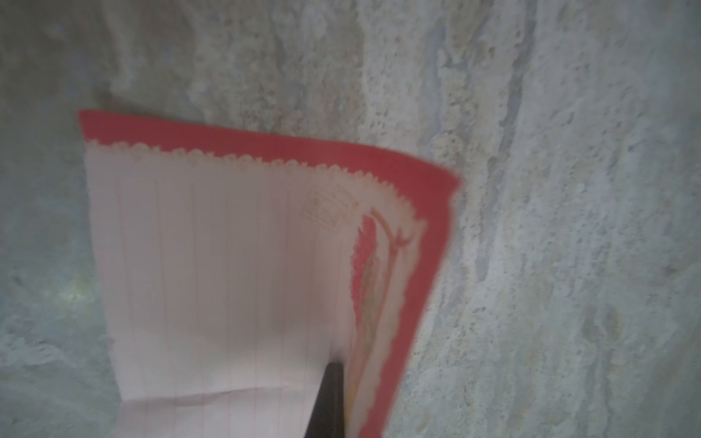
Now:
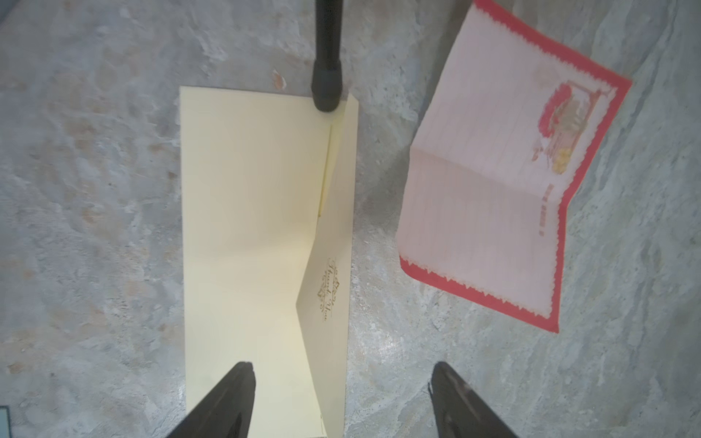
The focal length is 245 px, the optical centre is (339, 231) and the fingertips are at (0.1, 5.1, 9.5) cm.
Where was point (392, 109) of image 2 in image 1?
[1, 364]
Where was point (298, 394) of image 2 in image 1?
out of view
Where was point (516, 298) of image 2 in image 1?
out of view
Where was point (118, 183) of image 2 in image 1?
out of view
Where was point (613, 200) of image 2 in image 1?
[511, 284]
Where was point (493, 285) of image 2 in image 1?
out of view
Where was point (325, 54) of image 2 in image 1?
out of view
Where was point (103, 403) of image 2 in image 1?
out of view
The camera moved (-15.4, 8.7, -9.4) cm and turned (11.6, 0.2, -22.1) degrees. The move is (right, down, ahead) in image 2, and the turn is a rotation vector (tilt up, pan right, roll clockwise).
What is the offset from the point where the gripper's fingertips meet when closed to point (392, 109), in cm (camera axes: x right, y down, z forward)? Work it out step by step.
Same point in image 1: (1, 364)
Lens distortion: small
Corrected for the turn = (1, 364) rotated by (-11.6, -0.2, 22.1) degrees = (-66, 277)
Parallax in x = -66 - 392 = -458 px
Pixels from centre = -66 - 339 = -405 px
Depth = (focal length * move right - pixels from centre * move ahead) / parallax = (245 * (-15.4) - (-405) * (-9.4)) / (-458) = (-3773 - 3807) / (-458) = -7580 / (-458) = 16.6 cm
Right of the camera: about 3.6 cm
Down from the camera: about -7.8 cm
Offset = (right, down, depth) - fingertips = (3.6, -7.8, 16.6) - (0.1, 5.1, 9.5) = (3.5, -12.9, 7.1) cm
Between the fingers? no
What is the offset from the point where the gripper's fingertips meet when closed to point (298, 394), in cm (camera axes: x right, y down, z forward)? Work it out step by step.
Same point in image 1: out of view, so can't triangulate
Estimated depth: about 17.8 cm
Right of the camera: about -2.9 cm
Down from the camera: about 10.9 cm
Offset = (right, down, depth) - fingertips = (-2.9, 10.9, 17.8) - (0.1, 5.1, 9.5) = (-3.0, 5.8, 8.3) cm
Between the fingers? no
